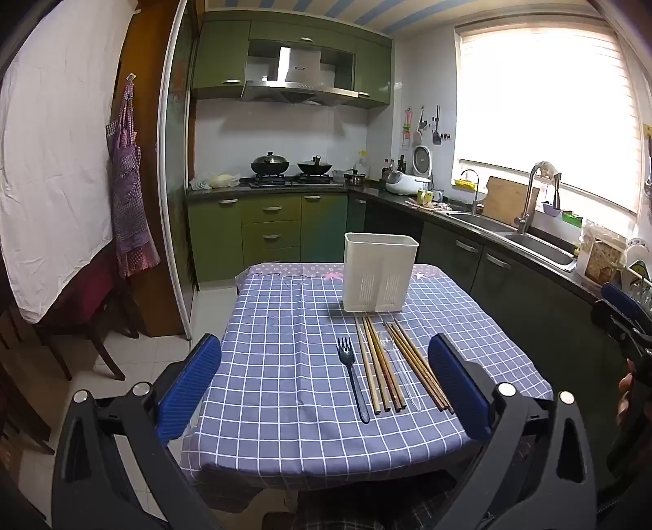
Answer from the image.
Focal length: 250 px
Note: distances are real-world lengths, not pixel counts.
Question: How far off is the spot at (365, 305) from the spot at (353, 184)?
Answer: around 183 cm

Question: What depth does the camera see the spot at (456, 278) at?
Answer: around 109 cm

Question: Check: the spot at (178, 417) nearer than 15 cm to camera?
Answer: yes

Question: Please tell me the depth of the spot at (339, 230) as seen from the camera.
Answer: around 212 cm

Question: Which is closest to the camera between the spot at (339, 336) and the spot at (353, 184)?
Answer: the spot at (339, 336)

Question: Work out how far the spot at (365, 305) is from the camera's viewpoint.
Answer: around 53 cm

